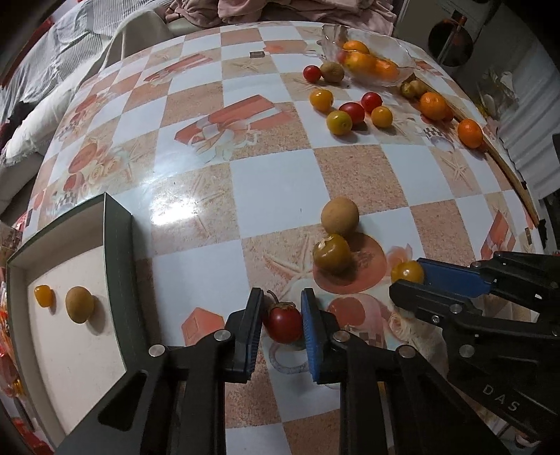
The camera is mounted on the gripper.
**If I drew a straight line from the spot at [363, 292] to the spot at [255, 273], how long would it be?
Options: 30.9 cm | 64.9 cm | 7.0 cm | 14.7 cm**
7.0 cm

**depth from camera for the spot at [255, 273]
Options: 6.7 cm | 13.1 cm | 25.7 cm**
13.1 cm

**The spot at [301, 71] to the spot at [411, 199], how far?
Options: 151.7 cm | 76.0 cm | 38.1 cm | 19.1 cm**
19.1 cm

**From where this photo was taken, how far away is the spot at [359, 411]?
Options: 0.5 cm | 2.0 cm | 1.0 cm | 4.3 cm**
4.3 cm

**the camera and the spot at [158, 147] more than 40 cm apart?
Options: No | Yes**
No

